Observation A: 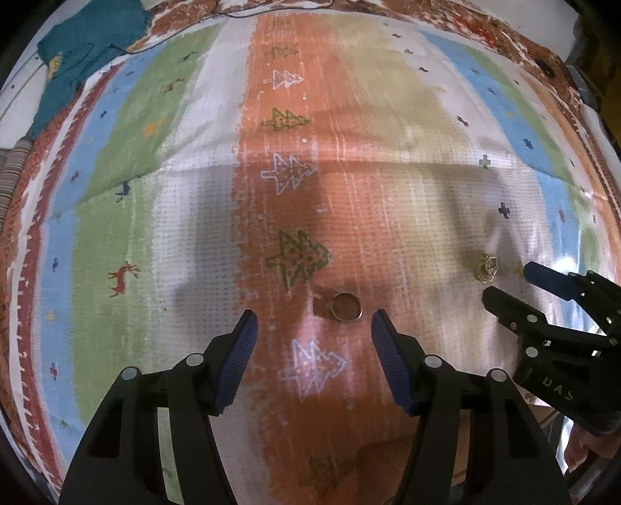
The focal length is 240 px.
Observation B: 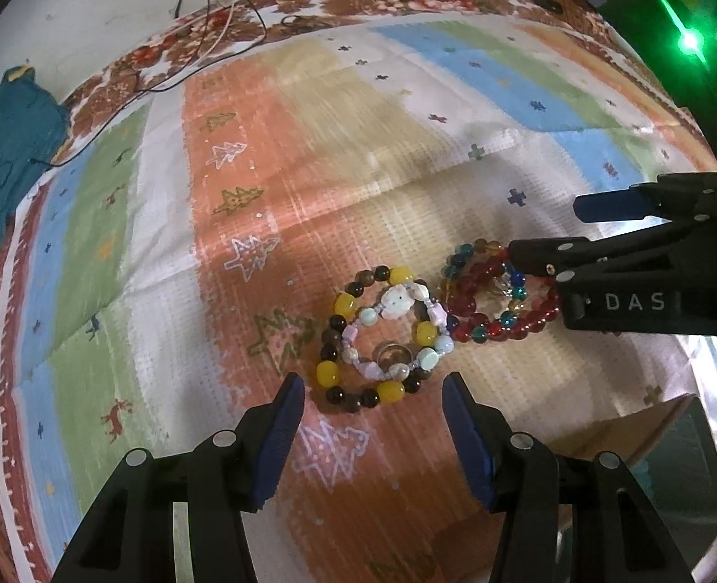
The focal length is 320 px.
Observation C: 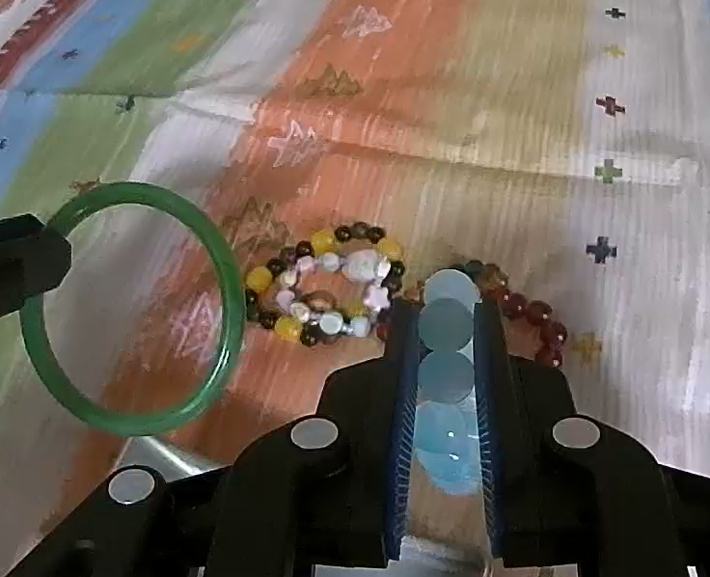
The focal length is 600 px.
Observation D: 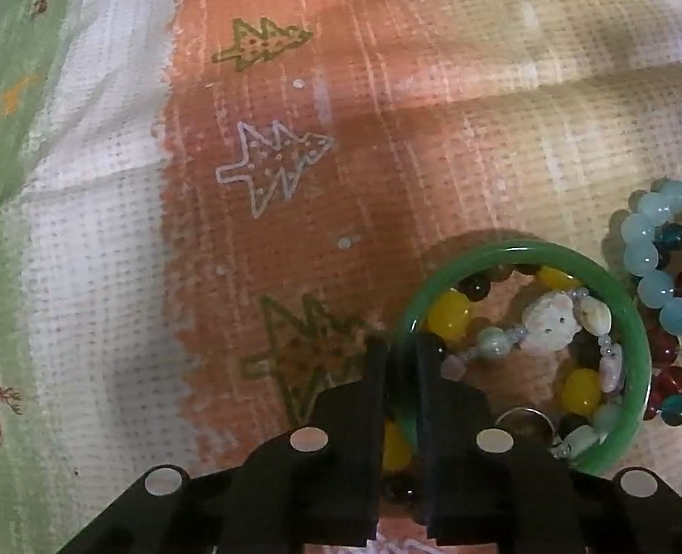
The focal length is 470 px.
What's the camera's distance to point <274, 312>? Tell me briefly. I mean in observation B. The camera is separated from point <274, 312> by 18.5 cm.
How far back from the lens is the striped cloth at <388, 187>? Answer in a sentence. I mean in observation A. The striped cloth at <388, 187> is at a depth of 17.0 cm.
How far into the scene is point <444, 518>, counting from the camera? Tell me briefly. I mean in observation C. The camera is separated from point <444, 518> by 25.1 cm.
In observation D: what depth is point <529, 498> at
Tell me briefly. The depth of point <529, 498> is 6.0 cm.
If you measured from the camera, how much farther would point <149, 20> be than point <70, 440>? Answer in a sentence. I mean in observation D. The distance from the camera to point <149, 20> minus the distance to point <70, 440> comes out to 5.3 cm.
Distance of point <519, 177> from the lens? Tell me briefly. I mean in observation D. The distance from the camera to point <519, 177> is 14.2 cm.
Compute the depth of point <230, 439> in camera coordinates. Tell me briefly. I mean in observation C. The scene depth at point <230, 439> is 28.5 cm.
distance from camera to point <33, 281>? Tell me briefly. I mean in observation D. The range from the camera to point <33, 281> is 15.5 cm.
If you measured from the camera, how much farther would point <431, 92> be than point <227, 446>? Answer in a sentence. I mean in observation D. Relative to the camera, point <431, 92> is deeper than point <227, 446> by 2.6 cm.
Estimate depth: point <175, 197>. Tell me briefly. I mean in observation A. The photo places point <175, 197> at a depth of 15.7 cm.
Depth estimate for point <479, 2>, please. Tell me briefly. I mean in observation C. The depth of point <479, 2> is 42.0 cm.
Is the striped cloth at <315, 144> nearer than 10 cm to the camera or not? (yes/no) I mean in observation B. No.
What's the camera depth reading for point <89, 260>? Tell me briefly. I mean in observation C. Point <89, 260> has a depth from the camera of 35.0 cm.
